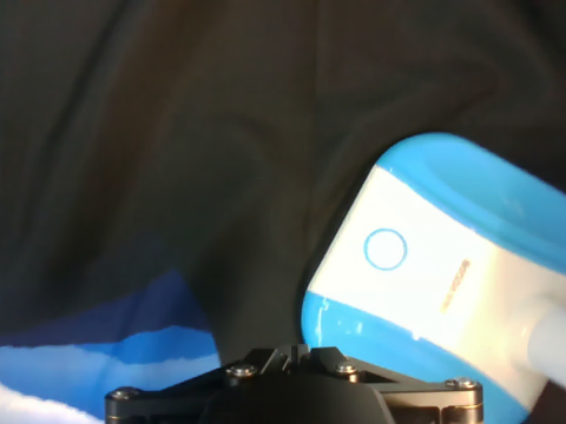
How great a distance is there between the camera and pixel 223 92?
0.331 meters

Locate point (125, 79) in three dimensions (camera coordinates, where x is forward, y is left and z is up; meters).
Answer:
(0.329, 0.096, 0.081)

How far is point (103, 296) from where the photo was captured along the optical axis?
12.83 inches

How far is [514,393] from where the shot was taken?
0.971 ft

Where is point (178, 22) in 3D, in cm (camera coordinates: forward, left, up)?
(33.1, 6.4, 11.7)

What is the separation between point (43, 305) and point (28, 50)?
6.09 inches

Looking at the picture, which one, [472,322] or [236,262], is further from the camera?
[236,262]

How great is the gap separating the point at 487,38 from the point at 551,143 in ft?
0.251

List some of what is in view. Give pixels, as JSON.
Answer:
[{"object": "round ring button", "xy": [387, 249]}]

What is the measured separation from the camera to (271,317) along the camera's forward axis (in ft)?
1.074

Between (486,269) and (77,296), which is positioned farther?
(77,296)

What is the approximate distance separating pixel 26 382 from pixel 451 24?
0.337 metres

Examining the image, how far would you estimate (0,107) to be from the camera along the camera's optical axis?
1.079ft

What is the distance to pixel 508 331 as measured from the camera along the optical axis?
299mm

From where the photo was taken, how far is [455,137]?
12.82 inches

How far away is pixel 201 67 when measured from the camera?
33.1 centimetres

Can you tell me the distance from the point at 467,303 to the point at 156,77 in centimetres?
22.9
